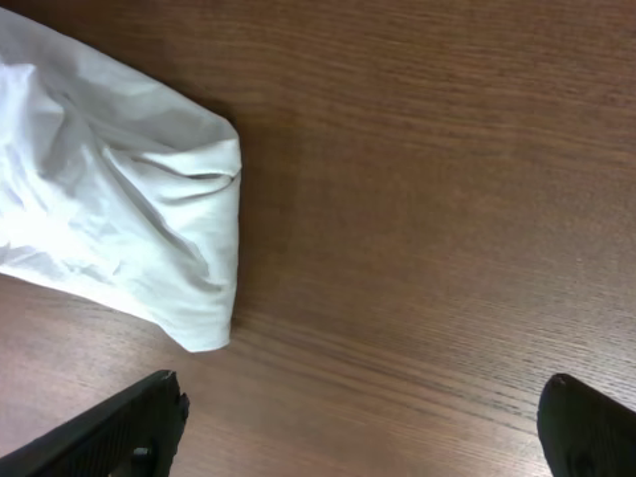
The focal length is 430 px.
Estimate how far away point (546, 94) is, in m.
0.23
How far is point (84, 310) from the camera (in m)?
0.33
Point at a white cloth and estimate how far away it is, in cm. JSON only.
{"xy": [92, 163], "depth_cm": 24.3}
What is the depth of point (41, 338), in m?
0.35
